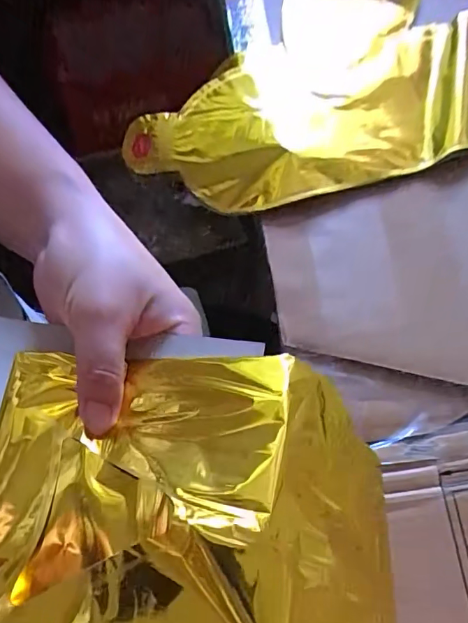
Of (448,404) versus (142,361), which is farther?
(448,404)

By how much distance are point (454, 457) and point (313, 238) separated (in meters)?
0.163

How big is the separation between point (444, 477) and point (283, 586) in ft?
0.501

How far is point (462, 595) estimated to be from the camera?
23.1cm

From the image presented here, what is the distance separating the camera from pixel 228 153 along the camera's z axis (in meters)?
0.348

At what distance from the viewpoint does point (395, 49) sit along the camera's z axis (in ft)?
1.351

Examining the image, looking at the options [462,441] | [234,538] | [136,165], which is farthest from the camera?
[136,165]

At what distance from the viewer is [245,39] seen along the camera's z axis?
0.396 metres

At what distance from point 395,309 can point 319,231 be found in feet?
0.232

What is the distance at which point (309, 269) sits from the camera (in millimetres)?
308

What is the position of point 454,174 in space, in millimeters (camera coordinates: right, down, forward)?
(147, -83, 351)

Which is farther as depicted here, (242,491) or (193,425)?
(193,425)

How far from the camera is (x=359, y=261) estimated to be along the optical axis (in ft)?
1.029

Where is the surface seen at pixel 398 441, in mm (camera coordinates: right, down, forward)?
(100, 82, 270)

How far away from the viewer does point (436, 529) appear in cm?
24.6

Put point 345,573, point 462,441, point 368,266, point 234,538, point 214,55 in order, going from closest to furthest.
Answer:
point 234,538
point 345,573
point 462,441
point 368,266
point 214,55

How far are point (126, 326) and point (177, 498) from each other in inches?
3.23

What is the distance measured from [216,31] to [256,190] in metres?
0.150

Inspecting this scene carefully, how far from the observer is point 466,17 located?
1.330ft

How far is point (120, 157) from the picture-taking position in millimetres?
346

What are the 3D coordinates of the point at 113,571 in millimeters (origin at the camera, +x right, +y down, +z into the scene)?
(-48, 104, 159)

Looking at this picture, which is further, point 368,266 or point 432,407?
point 368,266

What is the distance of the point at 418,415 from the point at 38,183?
0.799 ft
